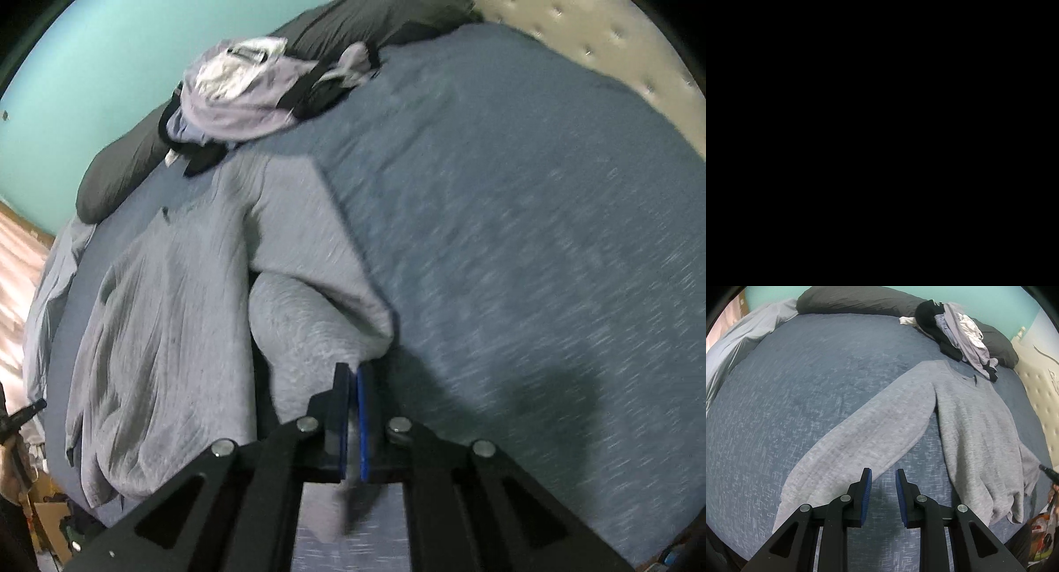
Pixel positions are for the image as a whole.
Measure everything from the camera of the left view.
[INFO] Euclidean distance the spot at pixel x=354, y=301 to the sweatshirt at x=172, y=316: 0.26 meters
[INFO] straight-line distance the spot at pixel x=455, y=321 to the spot at pixel x=193, y=301: 0.31 meters
[INFO] camera depth of the sweatshirt at x=172, y=316: 0.31 meters
[INFO] distance the spot at pixel x=366, y=265 to the spot at pixel x=574, y=309: 0.19 meters
[INFO] sensor-to-spot at pixel x=193, y=301 distance: 0.31 meters
[INFO] true distance the spot at pixel x=163, y=251 to the spot at pixel x=519, y=425: 0.55 meters
[INFO] lens-to-spot at pixel x=366, y=265 distance: 0.26 meters
